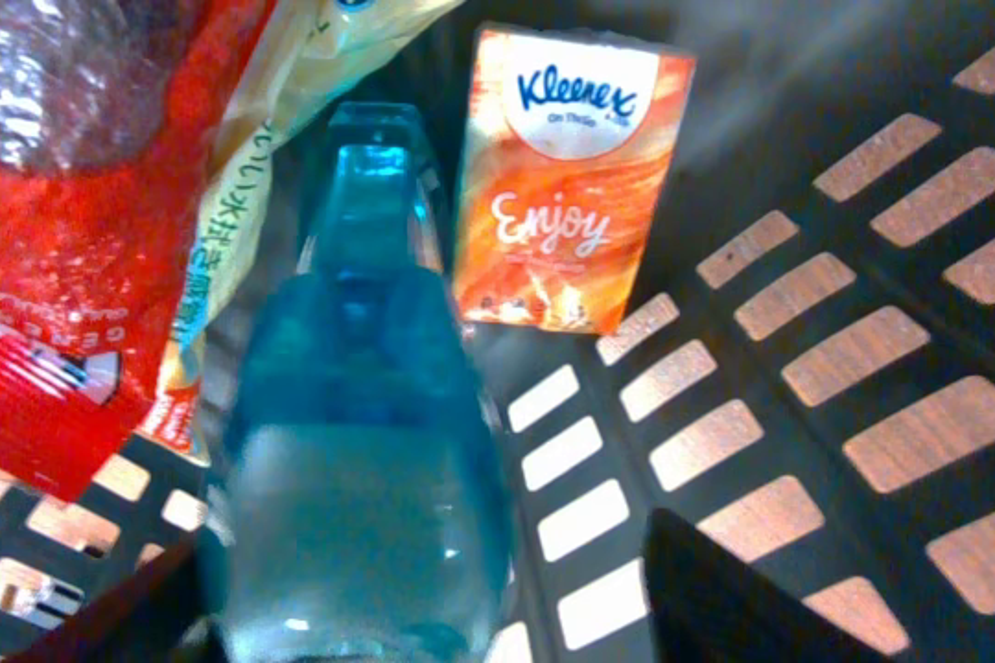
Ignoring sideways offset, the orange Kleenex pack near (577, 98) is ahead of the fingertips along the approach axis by 0.075 m.
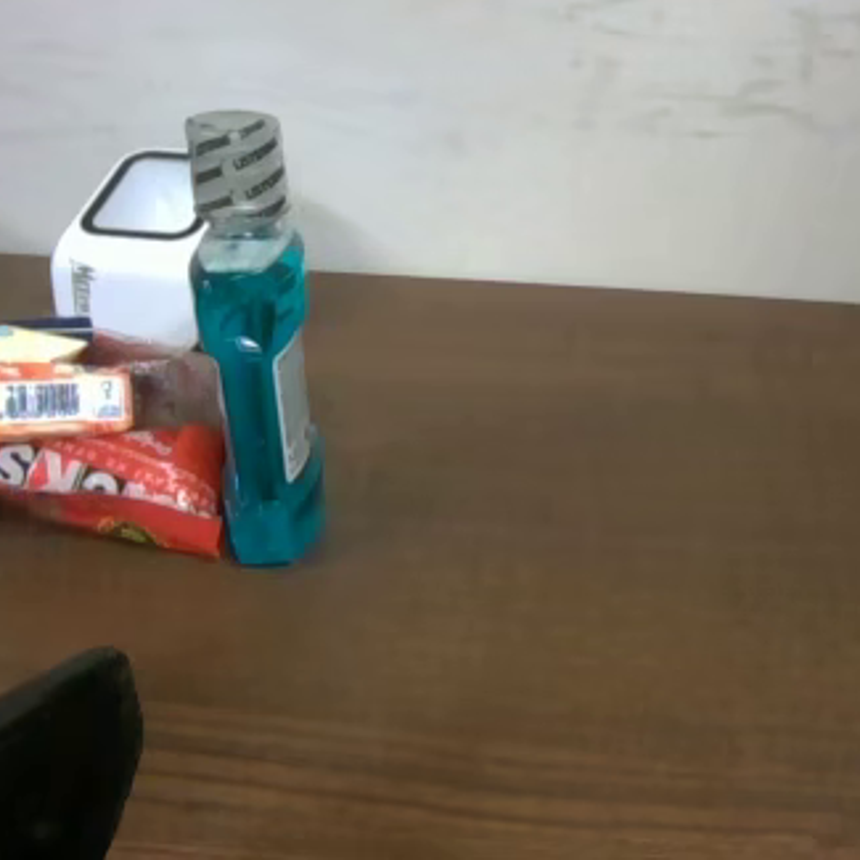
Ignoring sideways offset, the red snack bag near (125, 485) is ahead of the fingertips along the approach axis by 0.225 m.
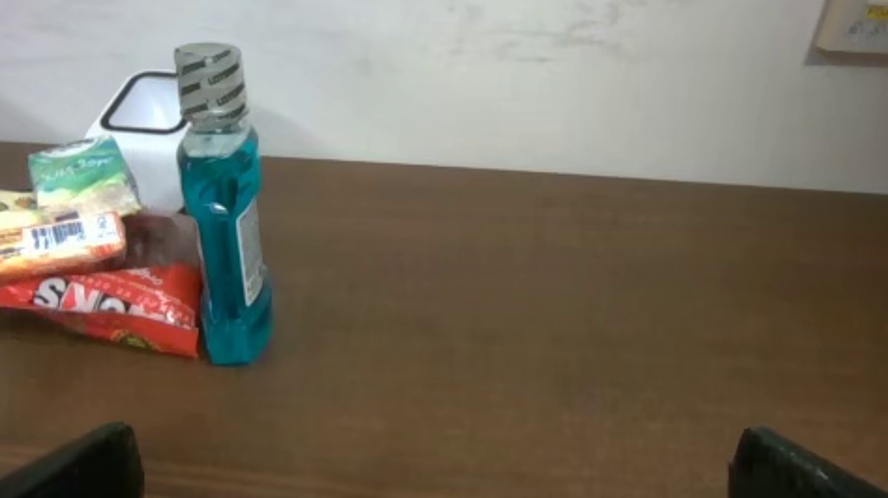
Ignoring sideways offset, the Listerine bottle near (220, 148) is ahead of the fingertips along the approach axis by 0.219 m.
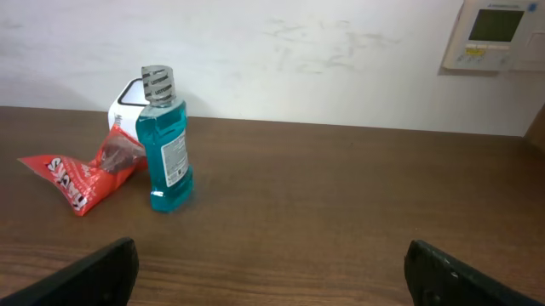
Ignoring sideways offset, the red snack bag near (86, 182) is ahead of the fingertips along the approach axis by 0.221 m.
